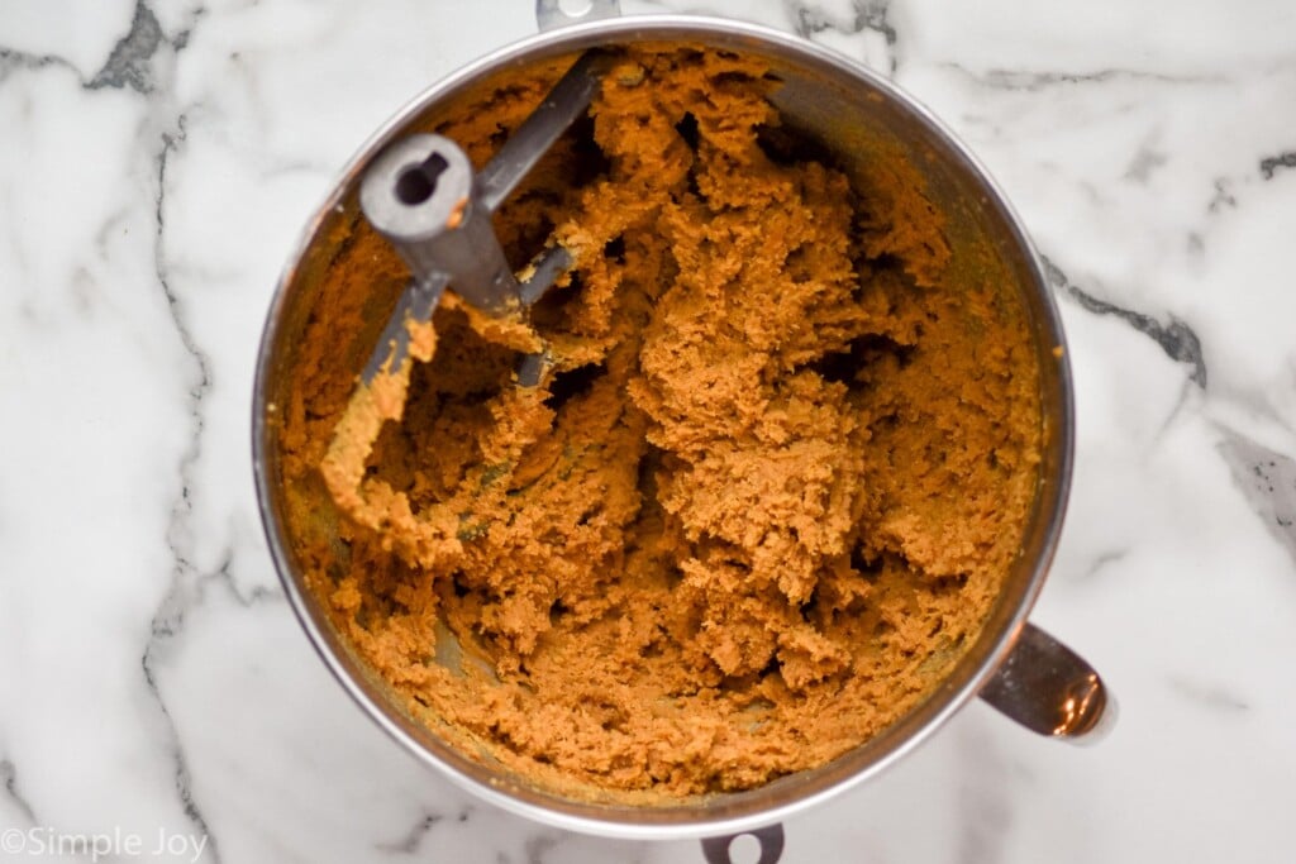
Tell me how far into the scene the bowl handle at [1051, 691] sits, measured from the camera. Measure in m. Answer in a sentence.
From the look of it, the bowl handle at [1051, 691] is 0.526 metres from the camera.

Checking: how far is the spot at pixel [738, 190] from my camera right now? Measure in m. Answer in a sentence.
The z-distance from the camera to the spot at pixel [738, 190] is 0.580 metres.

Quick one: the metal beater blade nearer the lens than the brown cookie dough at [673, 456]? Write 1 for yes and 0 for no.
1

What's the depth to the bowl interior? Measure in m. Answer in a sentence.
In camera coordinates, the bowl interior has a depth of 0.571 metres.

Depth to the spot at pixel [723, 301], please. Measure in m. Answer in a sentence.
The distance between the lens and the spot at pixel [723, 301] is 0.588 metres.

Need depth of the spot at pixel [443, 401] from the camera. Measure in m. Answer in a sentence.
The spot at pixel [443, 401] lies at roughly 0.613 metres from the camera.

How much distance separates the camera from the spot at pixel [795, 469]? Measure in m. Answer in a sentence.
Relative to the camera, the spot at pixel [795, 469] sits at a depth of 0.585 metres.

